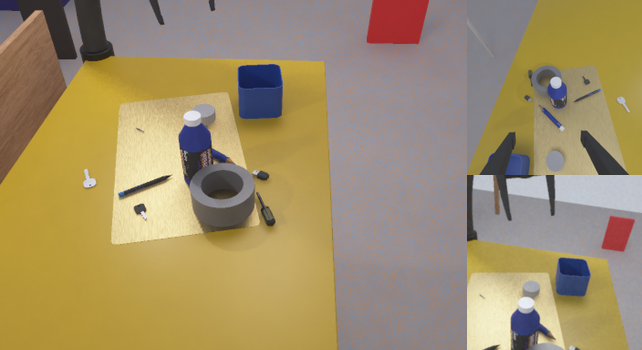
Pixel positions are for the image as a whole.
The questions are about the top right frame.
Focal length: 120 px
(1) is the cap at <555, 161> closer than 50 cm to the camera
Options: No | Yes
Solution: Yes
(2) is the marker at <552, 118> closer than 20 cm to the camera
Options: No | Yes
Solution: No
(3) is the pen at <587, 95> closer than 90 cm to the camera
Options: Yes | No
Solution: Yes
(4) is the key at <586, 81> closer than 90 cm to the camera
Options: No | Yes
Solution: Yes
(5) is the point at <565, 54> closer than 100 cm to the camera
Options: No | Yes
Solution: Yes
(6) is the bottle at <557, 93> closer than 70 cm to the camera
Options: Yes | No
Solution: Yes
